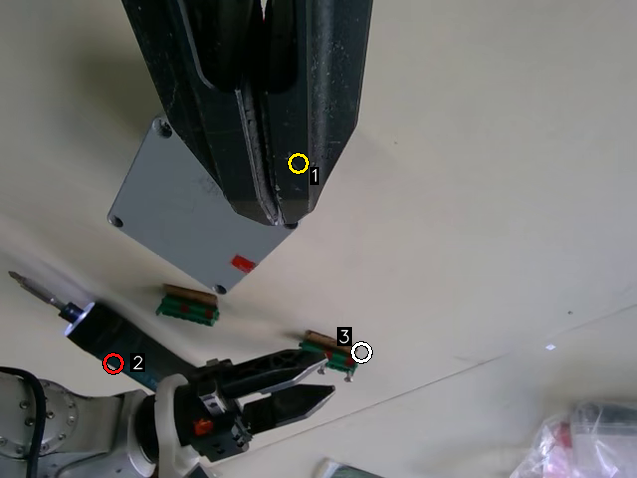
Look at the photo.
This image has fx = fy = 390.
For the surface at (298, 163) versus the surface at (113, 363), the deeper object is the surface at (113, 363).
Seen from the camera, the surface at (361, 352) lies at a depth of 31.7 cm.
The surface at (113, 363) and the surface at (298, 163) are 35.7 cm apart.
